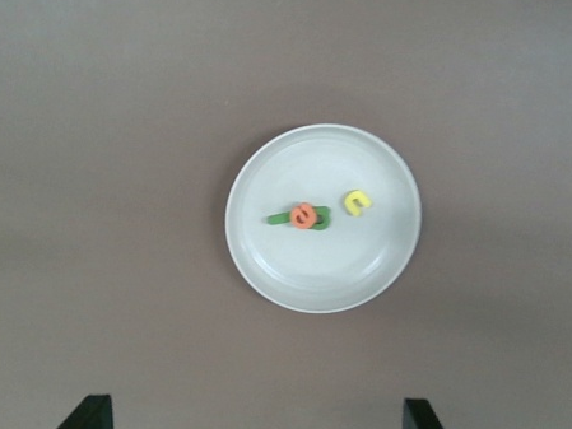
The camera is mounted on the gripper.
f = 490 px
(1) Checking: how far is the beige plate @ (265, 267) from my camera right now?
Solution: 52.8 cm
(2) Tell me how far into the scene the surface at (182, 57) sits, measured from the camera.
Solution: 48.6 cm
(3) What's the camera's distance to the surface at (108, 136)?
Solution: 50.1 cm
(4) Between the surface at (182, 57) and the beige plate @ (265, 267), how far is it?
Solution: 22.8 cm
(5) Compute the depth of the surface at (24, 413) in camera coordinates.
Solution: 57.4 cm
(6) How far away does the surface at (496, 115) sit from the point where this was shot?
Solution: 50.7 cm
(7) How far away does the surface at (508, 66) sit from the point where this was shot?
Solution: 49.6 cm
